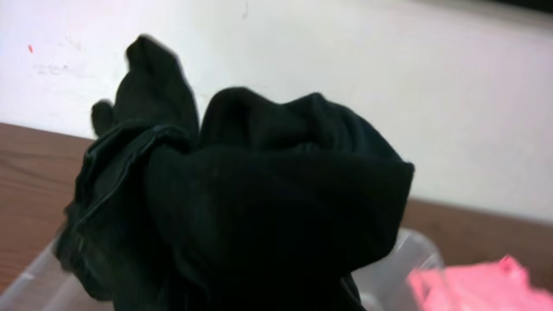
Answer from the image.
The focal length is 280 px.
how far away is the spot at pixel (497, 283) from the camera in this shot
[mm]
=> Close to 416 mm.
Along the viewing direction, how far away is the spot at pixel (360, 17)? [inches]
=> I'd estimate 17.0 in.
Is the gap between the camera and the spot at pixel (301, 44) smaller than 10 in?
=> no
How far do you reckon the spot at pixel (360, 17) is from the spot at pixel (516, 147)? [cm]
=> Around 41.2 cm.
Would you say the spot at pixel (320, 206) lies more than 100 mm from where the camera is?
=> no
